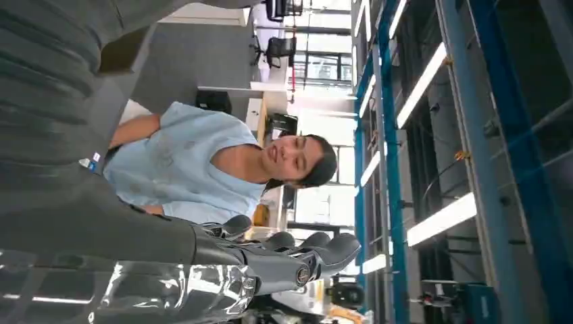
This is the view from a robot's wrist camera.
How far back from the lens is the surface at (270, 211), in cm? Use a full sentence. The surface at (270, 211) sits 273.0 cm from the camera.
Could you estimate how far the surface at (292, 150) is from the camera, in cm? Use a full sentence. The range from the camera to the surface at (292, 150) is 88.1 cm.
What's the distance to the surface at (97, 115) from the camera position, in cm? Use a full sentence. The z-distance from the camera to the surface at (97, 115) is 56.4 cm.
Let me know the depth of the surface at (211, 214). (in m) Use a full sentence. From where the picture was taken, the surface at (211, 214) is about 0.890 m away.
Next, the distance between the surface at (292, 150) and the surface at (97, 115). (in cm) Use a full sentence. The surface at (97, 115) lies at a distance from the surface at (292, 150) of about 50.3 cm.
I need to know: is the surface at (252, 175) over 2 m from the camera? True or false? false
